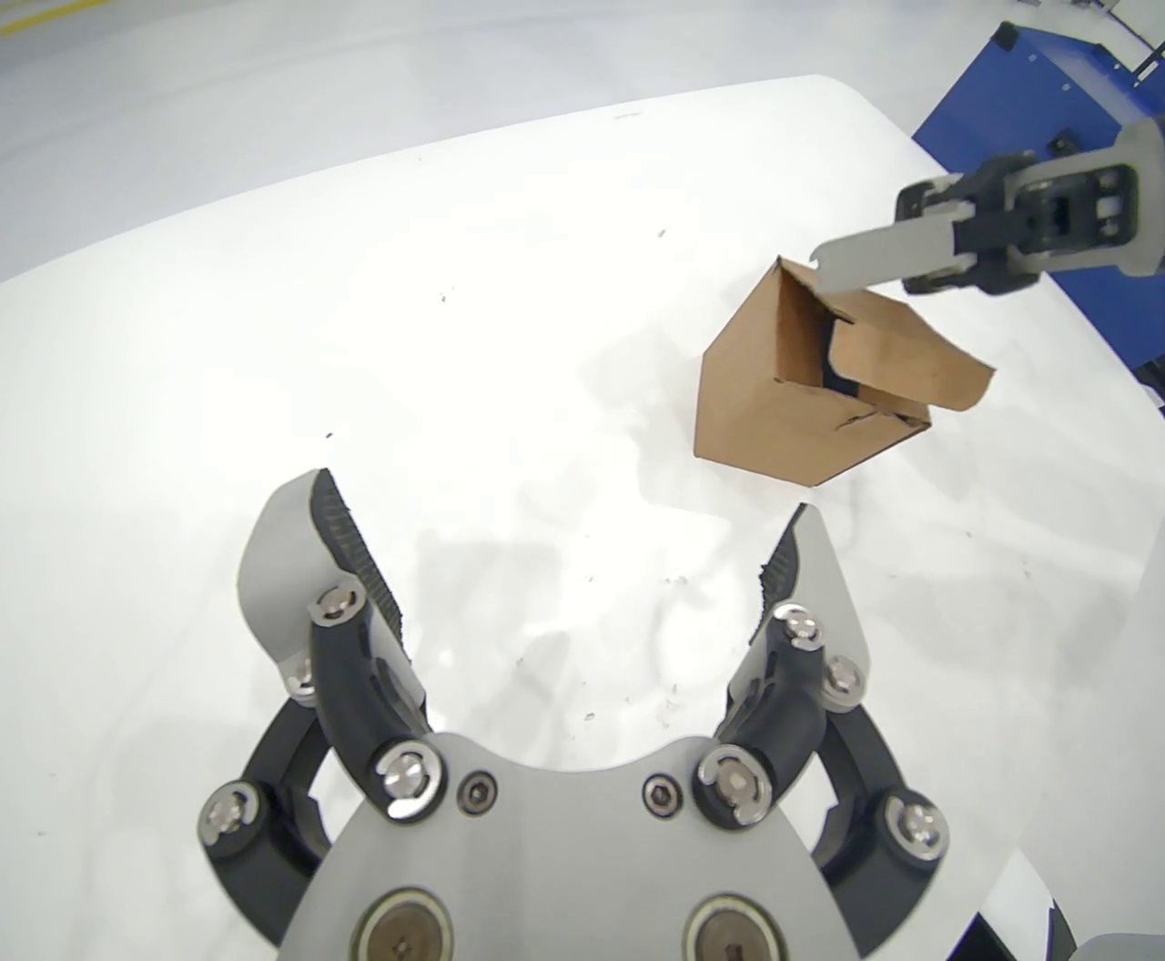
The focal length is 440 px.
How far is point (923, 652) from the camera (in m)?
0.246
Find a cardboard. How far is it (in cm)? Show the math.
Location: (778, 411)
Endpoints: (803, 484), (874, 294)
Size in pixels = √((874 - 803)² + (484 - 294)²) = 203 px
Real size ≈ 10.8 cm
Distance from the camera = focal length · real size / size in pixels = 440 · 10.8 / 203 = 23.4 cm
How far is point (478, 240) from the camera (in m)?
0.286
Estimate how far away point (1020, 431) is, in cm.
33.5
